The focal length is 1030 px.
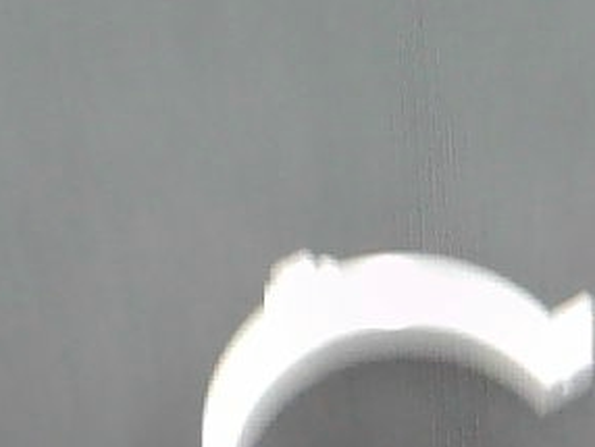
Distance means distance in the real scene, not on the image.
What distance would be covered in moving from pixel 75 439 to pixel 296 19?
0.629 feet

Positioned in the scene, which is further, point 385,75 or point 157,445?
point 385,75

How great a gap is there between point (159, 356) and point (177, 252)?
4.1 centimetres

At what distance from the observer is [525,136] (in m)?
0.381

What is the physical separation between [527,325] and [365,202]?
7.7 cm

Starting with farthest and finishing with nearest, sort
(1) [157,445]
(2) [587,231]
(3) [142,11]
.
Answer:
(3) [142,11], (2) [587,231], (1) [157,445]

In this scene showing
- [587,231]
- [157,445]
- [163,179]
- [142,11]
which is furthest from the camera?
[142,11]

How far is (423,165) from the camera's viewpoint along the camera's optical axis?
1.238ft

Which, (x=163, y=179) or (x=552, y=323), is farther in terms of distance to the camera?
(x=163, y=179)

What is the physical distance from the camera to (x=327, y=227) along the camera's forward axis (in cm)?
36.6

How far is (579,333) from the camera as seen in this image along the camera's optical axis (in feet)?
1.090

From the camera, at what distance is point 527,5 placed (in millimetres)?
419

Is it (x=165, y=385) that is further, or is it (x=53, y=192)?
(x=53, y=192)

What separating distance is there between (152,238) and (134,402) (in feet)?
0.208

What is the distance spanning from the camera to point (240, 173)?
384mm

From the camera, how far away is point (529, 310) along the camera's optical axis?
33.6cm

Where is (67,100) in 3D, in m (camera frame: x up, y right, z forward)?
(0.047, -0.088, 0.413)

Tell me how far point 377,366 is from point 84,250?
0.374 feet

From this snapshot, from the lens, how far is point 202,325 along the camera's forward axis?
349mm

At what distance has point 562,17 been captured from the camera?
413 millimetres

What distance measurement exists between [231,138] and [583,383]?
0.160 meters

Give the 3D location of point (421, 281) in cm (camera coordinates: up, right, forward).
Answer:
(-2.0, 4.2, 34.4)

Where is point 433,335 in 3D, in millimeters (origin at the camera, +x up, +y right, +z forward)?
(-37, 45, 335)
